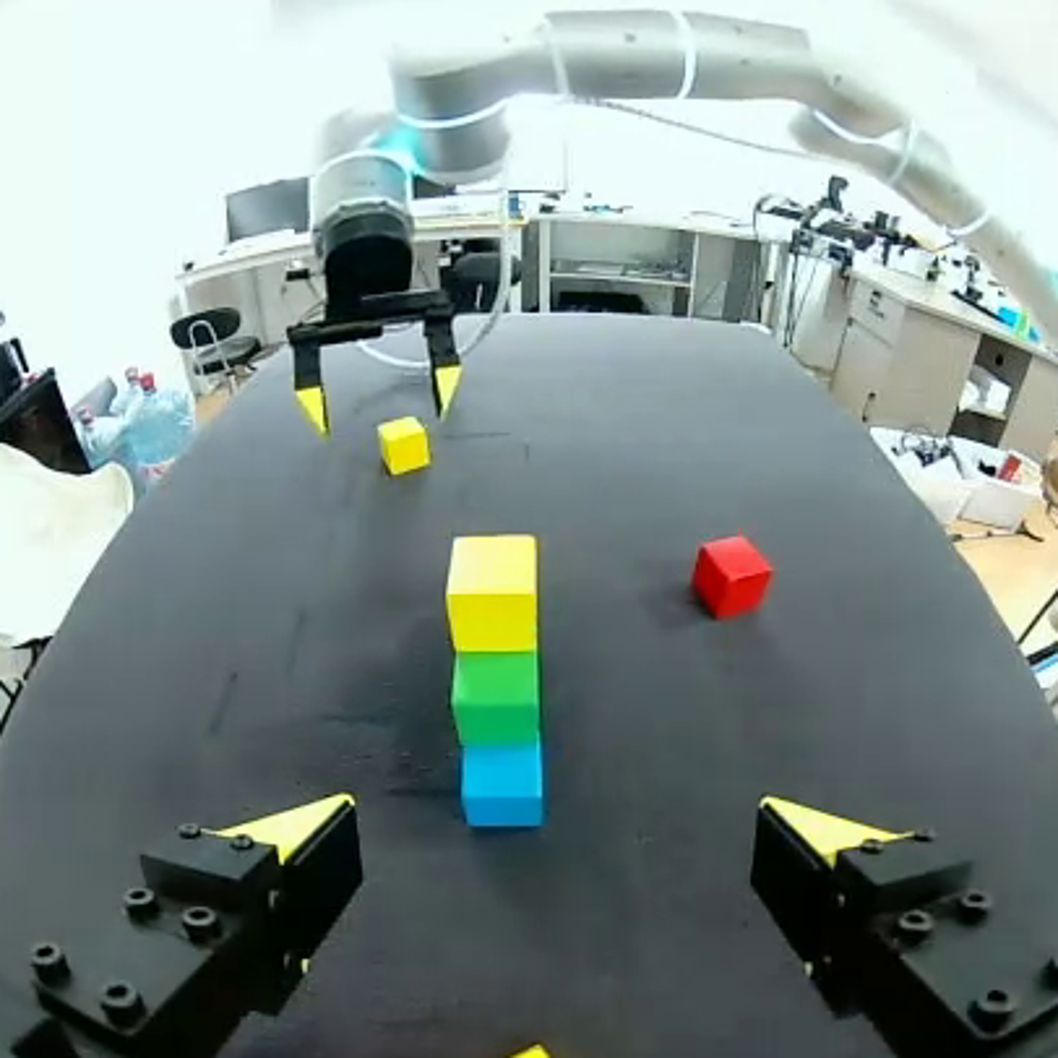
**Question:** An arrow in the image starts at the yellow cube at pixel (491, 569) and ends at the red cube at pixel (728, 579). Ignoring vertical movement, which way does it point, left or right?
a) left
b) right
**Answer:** b)

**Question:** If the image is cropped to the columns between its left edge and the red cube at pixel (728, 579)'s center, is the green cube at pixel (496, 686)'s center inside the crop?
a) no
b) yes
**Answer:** b)

